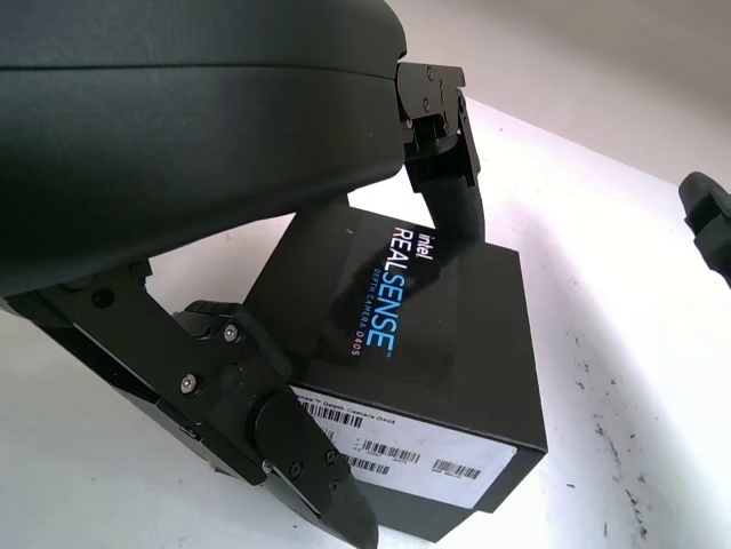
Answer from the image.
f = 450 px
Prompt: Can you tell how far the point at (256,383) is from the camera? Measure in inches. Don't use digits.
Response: Four inches.

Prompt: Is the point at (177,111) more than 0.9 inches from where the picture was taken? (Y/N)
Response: Y.

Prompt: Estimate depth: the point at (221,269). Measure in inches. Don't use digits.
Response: Nine inches.

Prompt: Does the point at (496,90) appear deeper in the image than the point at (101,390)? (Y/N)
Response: Y.

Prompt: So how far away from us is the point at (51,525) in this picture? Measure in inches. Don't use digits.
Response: Five inches.

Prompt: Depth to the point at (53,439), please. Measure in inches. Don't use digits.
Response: Six inches.

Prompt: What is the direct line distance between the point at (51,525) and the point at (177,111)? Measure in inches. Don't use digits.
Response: Six inches.

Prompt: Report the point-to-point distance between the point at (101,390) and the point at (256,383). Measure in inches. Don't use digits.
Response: Four inches.

